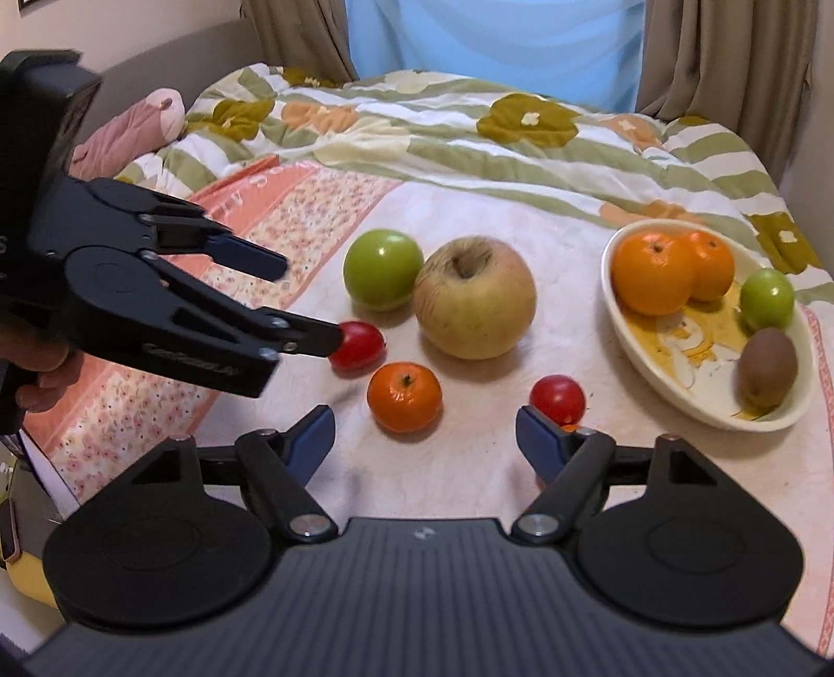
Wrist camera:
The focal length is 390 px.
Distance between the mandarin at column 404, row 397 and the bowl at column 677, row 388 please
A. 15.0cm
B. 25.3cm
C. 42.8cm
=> A
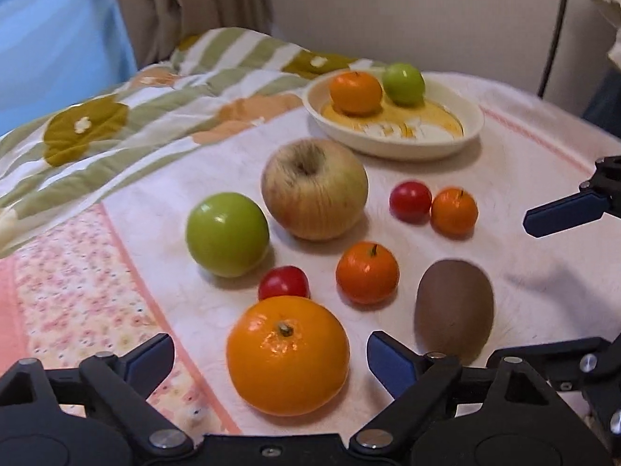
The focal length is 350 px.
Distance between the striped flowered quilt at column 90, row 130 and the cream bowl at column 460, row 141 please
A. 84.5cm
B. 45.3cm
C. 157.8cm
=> A
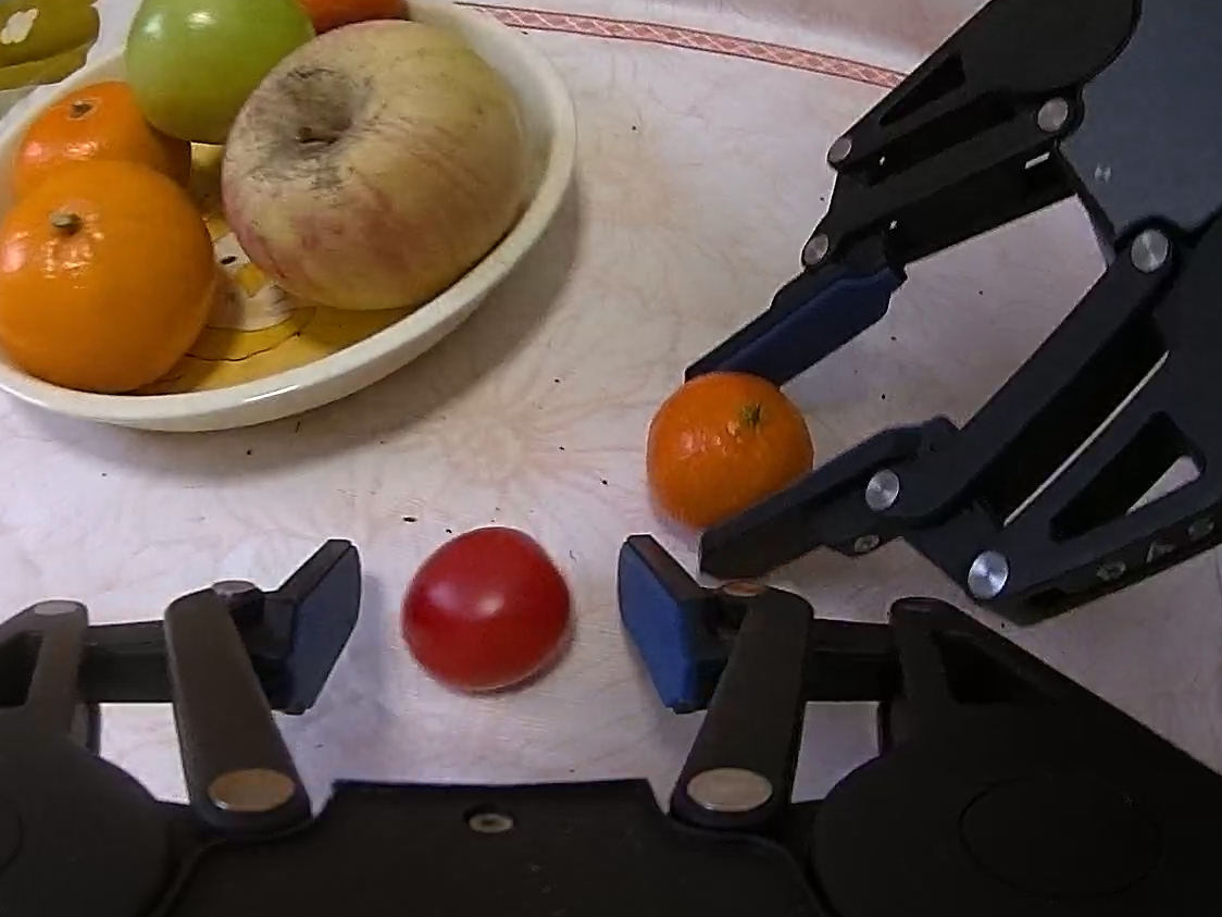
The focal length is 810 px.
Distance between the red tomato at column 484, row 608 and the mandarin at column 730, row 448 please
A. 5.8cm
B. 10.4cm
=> A
